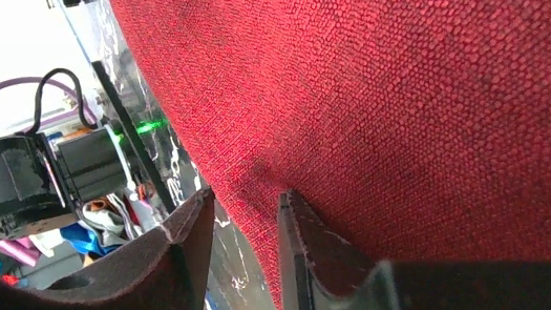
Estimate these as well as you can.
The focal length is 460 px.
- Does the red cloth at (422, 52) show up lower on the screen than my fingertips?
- No.
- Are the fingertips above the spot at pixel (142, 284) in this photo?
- Yes.
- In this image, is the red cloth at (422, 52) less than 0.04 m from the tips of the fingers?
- No.
